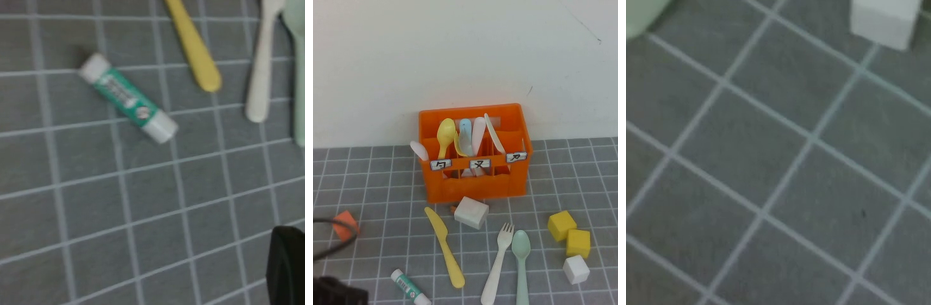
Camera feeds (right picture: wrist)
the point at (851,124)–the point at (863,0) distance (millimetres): 56
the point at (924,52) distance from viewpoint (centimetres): 32.5
